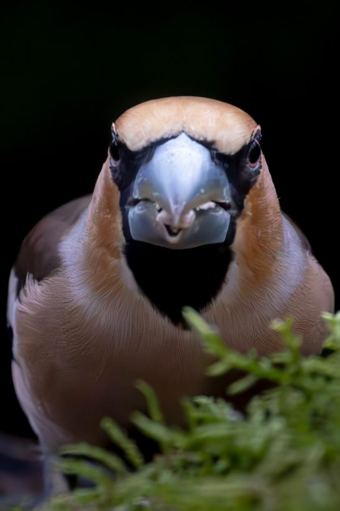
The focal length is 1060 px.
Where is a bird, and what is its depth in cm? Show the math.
Pixel: (154, 271)
Opposite edges: (30, 420), (259, 126)
Apparent size = sqrt((259 - 30)^2 + (420 - 126)^2) = 373 px
Physical size: about 7.0 cm
Depth = focal length * physical size / apparent size = 1060 * 7.0 / 373 = 19.9 cm
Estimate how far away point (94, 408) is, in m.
0.212
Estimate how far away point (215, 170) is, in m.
0.177
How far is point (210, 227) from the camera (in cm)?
17.6
